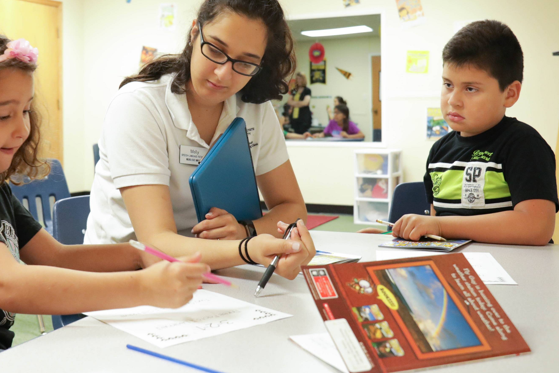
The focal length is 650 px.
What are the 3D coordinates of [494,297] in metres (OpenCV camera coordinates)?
(0.32, 0.16, 1.05)

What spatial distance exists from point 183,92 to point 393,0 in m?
5.27

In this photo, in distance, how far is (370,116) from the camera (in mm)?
6772

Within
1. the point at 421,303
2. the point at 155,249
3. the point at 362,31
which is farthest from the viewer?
the point at 362,31

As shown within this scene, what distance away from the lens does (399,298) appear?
0.93m

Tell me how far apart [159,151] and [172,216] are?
0.49 ft

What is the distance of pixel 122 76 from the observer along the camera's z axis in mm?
7468

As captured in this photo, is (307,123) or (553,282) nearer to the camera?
(553,282)

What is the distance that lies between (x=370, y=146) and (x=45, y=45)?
146 inches

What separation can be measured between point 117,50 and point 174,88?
6282 millimetres

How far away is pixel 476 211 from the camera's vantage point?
5.89 ft

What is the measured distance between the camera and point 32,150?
133 cm

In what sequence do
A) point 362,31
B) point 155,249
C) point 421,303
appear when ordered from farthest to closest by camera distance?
1. point 362,31
2. point 155,249
3. point 421,303

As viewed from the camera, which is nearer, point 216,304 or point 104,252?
point 216,304

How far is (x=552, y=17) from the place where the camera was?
5.91 m

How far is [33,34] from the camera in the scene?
6.84 meters

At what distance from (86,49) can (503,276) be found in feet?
23.2

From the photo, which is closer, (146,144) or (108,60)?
(146,144)

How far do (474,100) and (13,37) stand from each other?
246 inches

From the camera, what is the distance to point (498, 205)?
1.77 m

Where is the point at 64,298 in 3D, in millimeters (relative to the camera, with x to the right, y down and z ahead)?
(-321, 168, 964)

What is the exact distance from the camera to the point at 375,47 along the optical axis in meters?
6.59

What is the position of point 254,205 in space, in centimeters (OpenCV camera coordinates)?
(-6, 4, 152)
